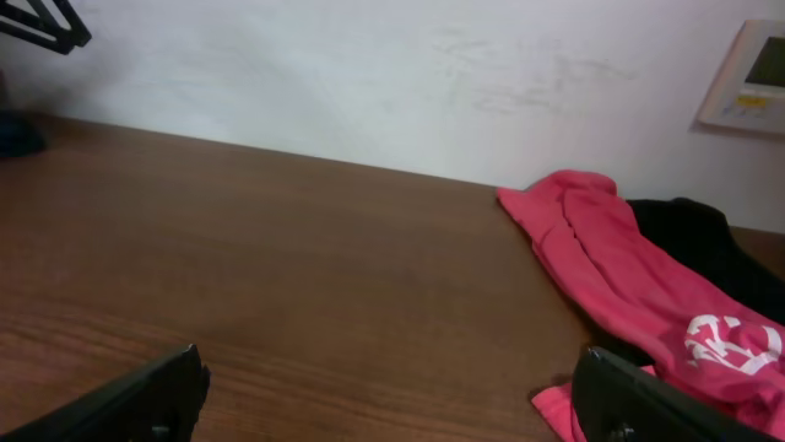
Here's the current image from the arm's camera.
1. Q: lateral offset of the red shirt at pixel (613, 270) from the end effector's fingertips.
The lateral shift required before the jaws line up with the red shirt at pixel (613, 270) is 0.235 metres to the right.
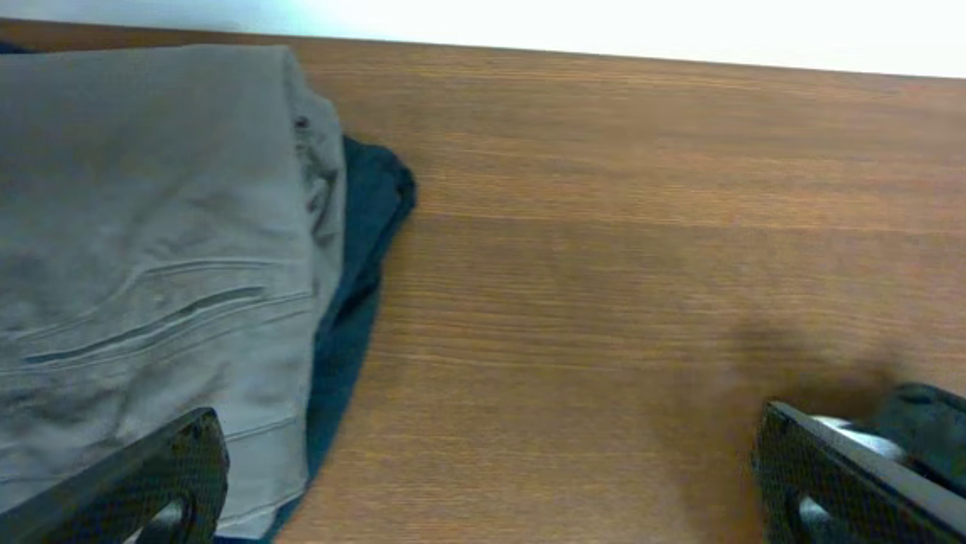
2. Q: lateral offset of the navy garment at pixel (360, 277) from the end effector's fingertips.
The lateral shift required before the jaws line up with the navy garment at pixel (360, 277) is 0.083 metres to the left.
